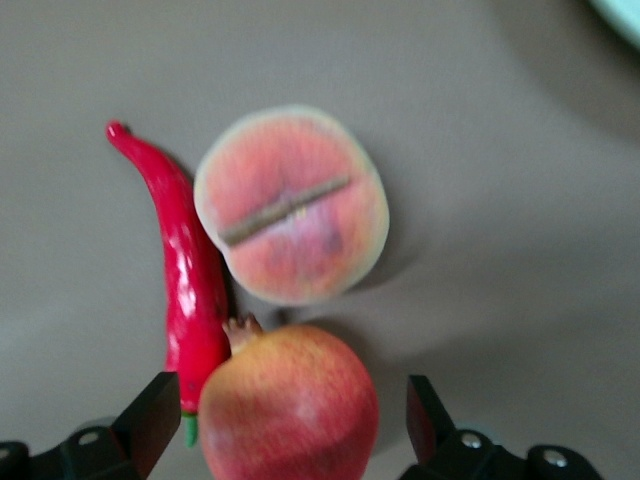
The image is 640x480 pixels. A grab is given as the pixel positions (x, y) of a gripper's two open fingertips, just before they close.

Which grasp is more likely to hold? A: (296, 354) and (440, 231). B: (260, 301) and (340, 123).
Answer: B

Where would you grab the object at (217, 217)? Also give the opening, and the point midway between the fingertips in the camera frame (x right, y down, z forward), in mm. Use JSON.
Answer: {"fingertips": [[281, 310], [324, 118]], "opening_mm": 90, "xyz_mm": [-9, -12, 177]}

